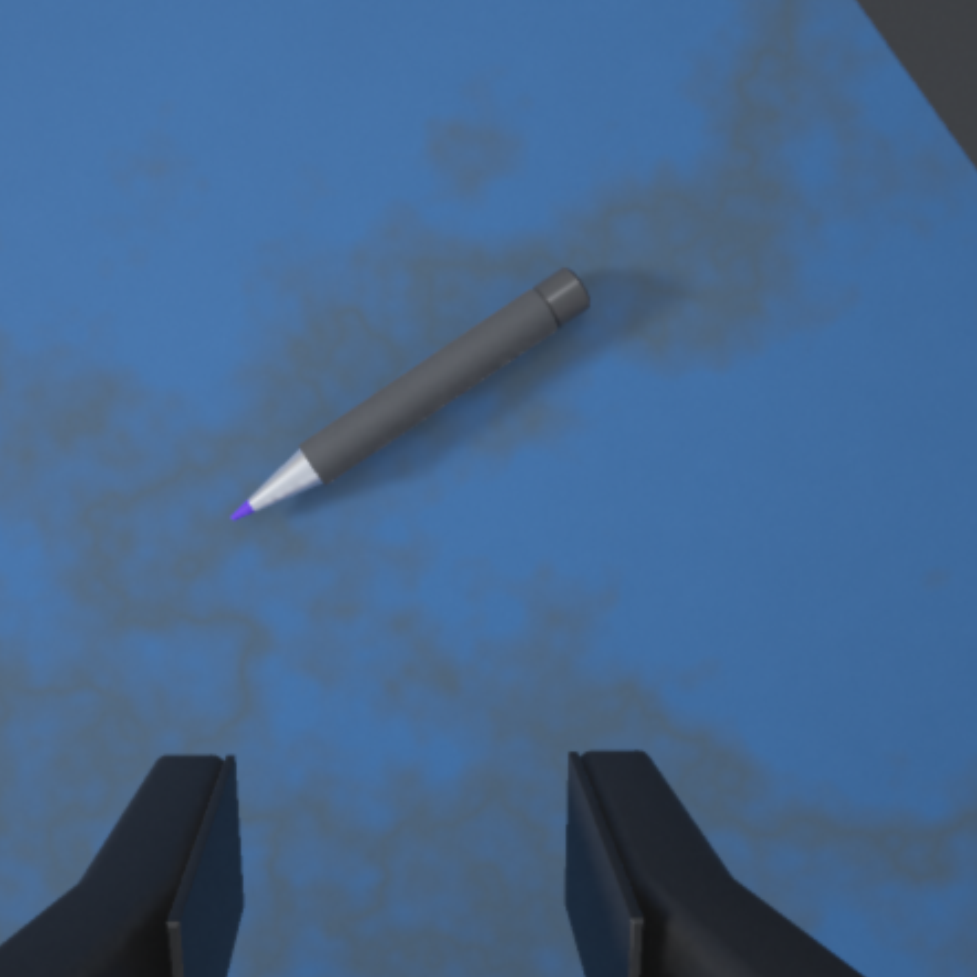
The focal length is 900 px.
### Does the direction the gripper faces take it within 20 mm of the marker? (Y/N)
N

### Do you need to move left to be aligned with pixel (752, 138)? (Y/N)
N

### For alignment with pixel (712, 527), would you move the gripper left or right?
right

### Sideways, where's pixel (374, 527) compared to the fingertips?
6 mm to the left

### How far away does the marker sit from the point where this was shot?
232 mm

